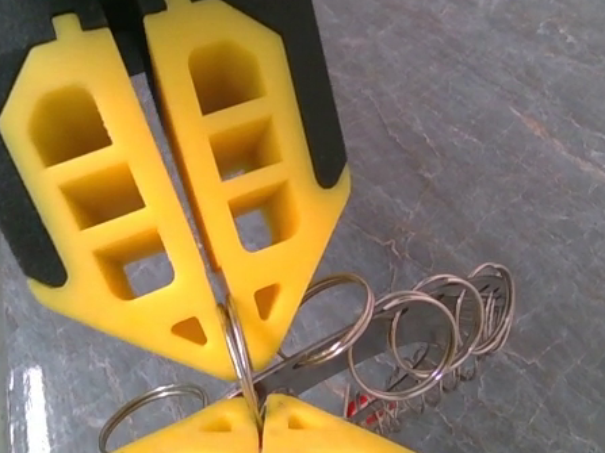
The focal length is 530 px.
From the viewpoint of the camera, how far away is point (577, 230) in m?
0.36

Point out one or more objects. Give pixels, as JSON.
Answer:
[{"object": "dark flat keyring", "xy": [329, 340]}]

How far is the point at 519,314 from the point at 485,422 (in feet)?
0.23

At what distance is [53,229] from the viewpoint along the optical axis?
0.08 meters

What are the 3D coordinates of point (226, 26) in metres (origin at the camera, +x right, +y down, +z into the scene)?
(-0.012, -0.032, 0.083)

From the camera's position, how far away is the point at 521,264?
1.123 ft

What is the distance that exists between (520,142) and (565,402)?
19.2 cm

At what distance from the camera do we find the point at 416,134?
403 mm

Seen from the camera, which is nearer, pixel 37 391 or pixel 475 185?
pixel 37 391

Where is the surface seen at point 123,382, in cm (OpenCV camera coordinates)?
(-9.8, 8.6, 28.4)

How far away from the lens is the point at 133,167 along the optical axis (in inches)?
3.21

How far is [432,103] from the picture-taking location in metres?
0.42

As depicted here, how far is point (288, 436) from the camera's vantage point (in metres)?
0.07

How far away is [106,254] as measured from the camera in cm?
8.6

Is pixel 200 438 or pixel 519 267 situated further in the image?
pixel 519 267

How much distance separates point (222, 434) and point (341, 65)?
16.06 inches

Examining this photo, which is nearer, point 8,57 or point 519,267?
point 8,57

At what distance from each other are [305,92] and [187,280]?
3.7 centimetres
